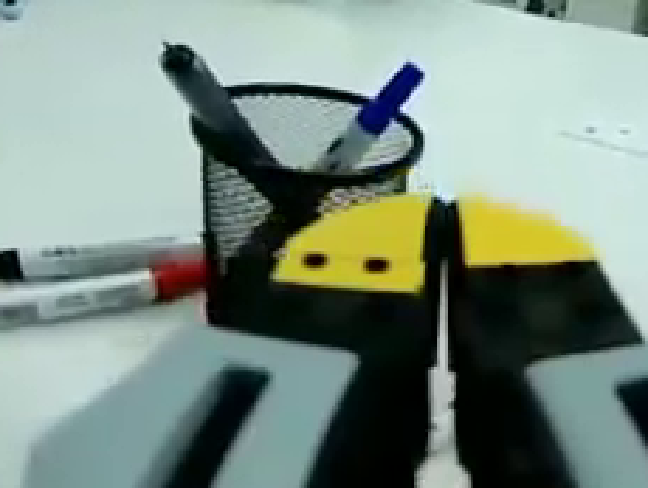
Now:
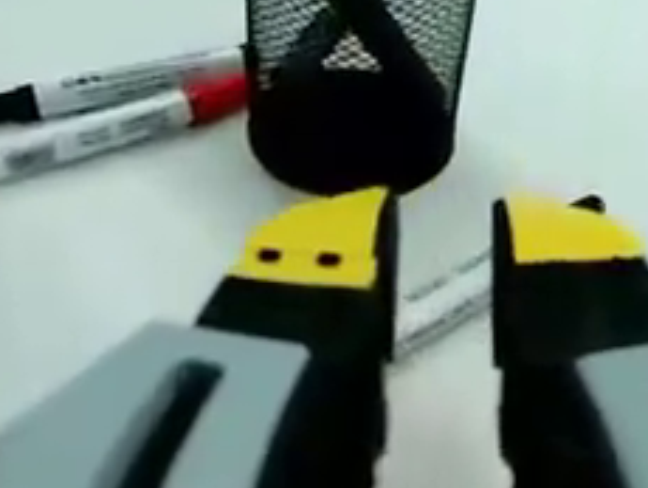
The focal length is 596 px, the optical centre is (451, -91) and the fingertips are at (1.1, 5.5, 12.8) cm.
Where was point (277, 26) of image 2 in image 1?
[231, 223]
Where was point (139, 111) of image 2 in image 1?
[111, 284]
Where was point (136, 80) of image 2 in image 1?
[109, 257]
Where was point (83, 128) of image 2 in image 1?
[61, 293]
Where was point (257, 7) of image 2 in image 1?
[213, 205]
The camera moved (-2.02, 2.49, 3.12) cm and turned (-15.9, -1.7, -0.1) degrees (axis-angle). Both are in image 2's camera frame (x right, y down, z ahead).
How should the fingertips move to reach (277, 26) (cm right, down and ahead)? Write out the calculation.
In image 1: (231, 223)
Lens distortion: too large to triangulate
Depth ≈ 16.9 cm
Right of the camera ≈ -5.2 cm
Down from the camera ≈ 3.5 cm
Offset = (right, down, depth) - fingertips = (-5.2, 3.5, 16.9) - (1.1, 5.5, 12.8) = (-6.3, -2.0, 4.1) cm
Between the fingers? no
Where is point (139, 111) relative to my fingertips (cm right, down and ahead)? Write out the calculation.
In image 1: (111, 284)
Lens distortion: too large to triangulate
Depth ≈ 18.5 cm
Right of the camera ≈ -11.3 cm
Down from the camera ≈ 7.3 cm
Offset = (right, down, depth) - fingertips = (-11.3, 7.3, 18.5) - (1.1, 5.5, 12.8) = (-12.4, 1.8, 5.7) cm
Between the fingers? no
